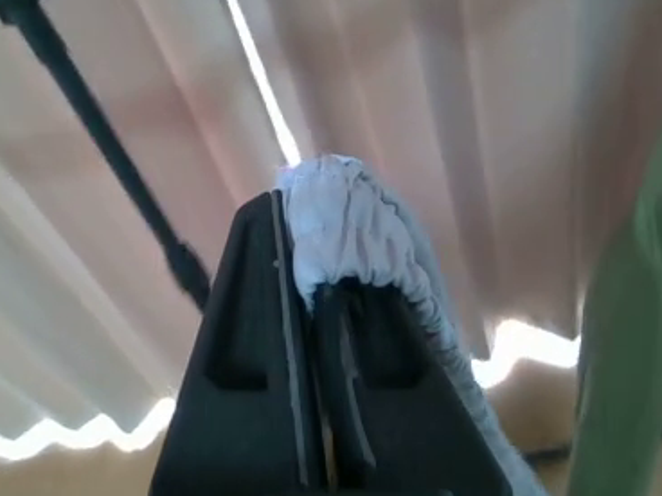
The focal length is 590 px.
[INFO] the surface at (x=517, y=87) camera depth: 0.73 m
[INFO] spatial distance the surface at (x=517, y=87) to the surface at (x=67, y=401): 0.99 m
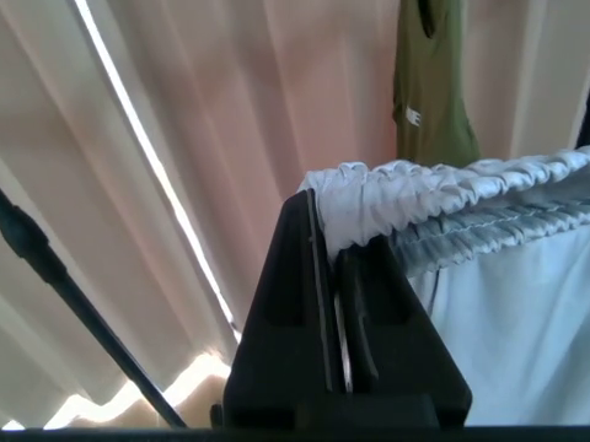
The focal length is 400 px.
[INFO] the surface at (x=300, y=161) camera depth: 0.71 m
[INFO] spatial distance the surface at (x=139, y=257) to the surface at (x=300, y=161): 0.34 m
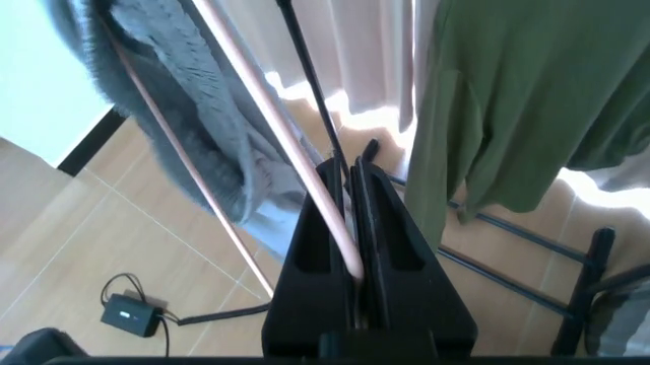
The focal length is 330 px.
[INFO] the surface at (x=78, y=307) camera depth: 1.25 m
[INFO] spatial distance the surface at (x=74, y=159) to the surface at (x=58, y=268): 0.51 m
